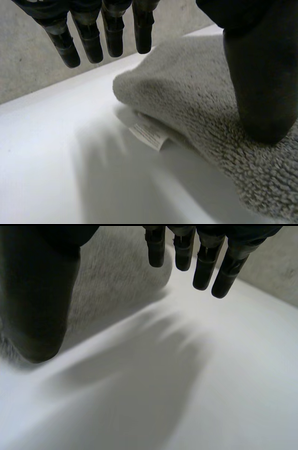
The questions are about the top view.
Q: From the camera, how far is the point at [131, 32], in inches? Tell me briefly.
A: Along the camera's viewing axis, the point at [131, 32] is 27 inches out.
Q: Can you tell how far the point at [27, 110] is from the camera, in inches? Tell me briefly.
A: Relative to the camera, the point at [27, 110] sits at a depth of 17 inches.
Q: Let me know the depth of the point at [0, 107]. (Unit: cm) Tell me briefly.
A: The estimated depth of the point at [0, 107] from the camera is 52 centimeters.
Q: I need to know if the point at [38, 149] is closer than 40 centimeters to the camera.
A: Yes.
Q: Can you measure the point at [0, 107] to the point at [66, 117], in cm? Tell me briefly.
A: Going straight from the point at [0, 107] to the point at [66, 117] covers 32 centimeters.
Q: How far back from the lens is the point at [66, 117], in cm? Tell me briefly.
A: The range from the camera to the point at [66, 117] is 34 centimeters.
